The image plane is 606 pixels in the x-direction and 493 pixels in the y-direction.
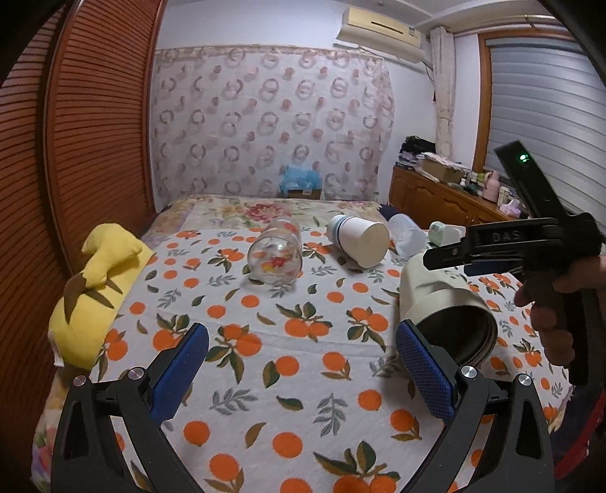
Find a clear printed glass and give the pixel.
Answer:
[277,254]

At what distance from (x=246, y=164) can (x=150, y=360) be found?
2072 mm

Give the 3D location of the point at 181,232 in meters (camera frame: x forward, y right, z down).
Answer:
(0.396, -0.228, -0.047)

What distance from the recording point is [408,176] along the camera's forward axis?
1.998 metres

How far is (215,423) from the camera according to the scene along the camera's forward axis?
13.2 cm

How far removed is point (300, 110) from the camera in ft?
5.953

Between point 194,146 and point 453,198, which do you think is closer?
point 453,198

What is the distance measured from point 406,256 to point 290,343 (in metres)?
0.272

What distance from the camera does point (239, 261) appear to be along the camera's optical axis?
1.081 feet

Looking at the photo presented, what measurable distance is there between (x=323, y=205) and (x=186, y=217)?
2.763 ft

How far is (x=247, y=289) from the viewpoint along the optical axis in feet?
0.907

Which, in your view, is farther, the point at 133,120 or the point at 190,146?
the point at 190,146

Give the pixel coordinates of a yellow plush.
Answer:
(91, 288)

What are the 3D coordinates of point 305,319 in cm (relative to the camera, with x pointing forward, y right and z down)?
(24.0, 0.3, 6.5)

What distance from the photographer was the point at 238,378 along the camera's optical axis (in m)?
0.171

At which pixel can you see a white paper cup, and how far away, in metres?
[360,239], 0.307 metres

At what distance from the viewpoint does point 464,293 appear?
0.153 meters

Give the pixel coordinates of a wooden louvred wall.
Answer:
[76, 152]

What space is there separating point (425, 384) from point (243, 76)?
2.283m

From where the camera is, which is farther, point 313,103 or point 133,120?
point 313,103

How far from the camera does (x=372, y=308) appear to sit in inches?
10.32
